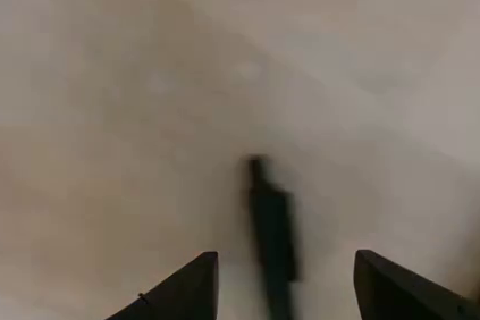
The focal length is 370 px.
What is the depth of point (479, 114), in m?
0.111
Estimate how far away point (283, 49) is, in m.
0.096
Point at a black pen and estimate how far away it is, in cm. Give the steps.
Pixel: (275, 258)
Endpoints: (263, 282), (296, 278)
Size in the image = sqrt((296 - 263)^2 + (282 - 278)^2) = 33 px
Real size ≈ 1.1 cm
Distance from the camera = focal length * real size / size in the image = 370 * 1.1 / 33 = 12.3 cm
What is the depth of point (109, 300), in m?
0.110
